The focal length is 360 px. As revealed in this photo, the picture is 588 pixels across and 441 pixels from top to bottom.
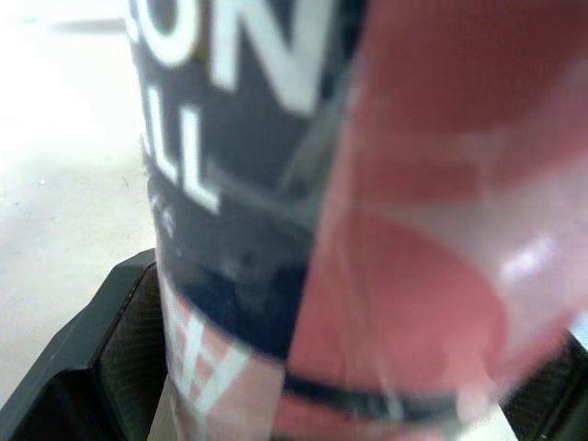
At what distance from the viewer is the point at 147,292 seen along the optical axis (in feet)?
0.23

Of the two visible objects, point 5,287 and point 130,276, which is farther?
point 5,287

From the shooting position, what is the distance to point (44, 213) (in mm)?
127

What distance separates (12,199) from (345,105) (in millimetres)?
136

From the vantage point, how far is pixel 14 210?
126 millimetres

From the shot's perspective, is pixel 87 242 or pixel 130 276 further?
pixel 87 242

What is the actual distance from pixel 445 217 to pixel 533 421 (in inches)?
1.51

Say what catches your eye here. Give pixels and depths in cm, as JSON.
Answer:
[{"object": "tube", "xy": [367, 231], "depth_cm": 5.5}]

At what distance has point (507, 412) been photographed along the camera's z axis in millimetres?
64

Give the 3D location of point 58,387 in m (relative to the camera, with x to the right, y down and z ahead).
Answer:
(-0.036, 0.026, 0.054)

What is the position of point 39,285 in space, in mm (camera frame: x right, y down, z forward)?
(-75, 19, 105)

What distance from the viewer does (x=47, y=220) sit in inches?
4.88

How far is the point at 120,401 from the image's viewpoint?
6.1 centimetres

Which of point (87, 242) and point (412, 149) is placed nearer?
point (412, 149)

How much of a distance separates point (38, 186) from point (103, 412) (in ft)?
0.37

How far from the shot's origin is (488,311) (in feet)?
0.20

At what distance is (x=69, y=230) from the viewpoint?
0.399 feet
